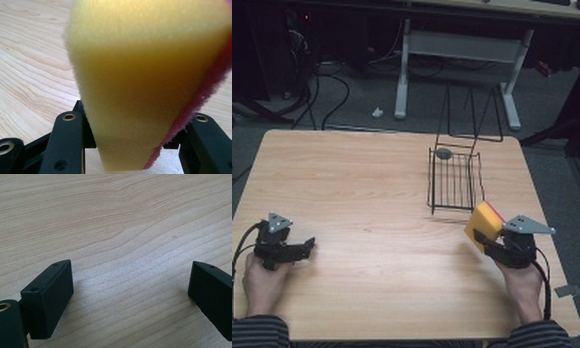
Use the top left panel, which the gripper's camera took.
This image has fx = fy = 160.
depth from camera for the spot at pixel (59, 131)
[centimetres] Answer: about 6.6 centimeters
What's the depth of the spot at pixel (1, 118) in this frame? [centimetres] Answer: about 18.3 centimeters
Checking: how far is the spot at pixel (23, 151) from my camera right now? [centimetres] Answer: about 6.0 centimeters
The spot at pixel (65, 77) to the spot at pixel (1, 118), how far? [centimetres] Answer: about 9.0 centimeters
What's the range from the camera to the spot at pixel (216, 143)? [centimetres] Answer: about 5.9 centimeters
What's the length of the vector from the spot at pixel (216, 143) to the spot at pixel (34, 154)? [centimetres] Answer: about 7.3 centimeters
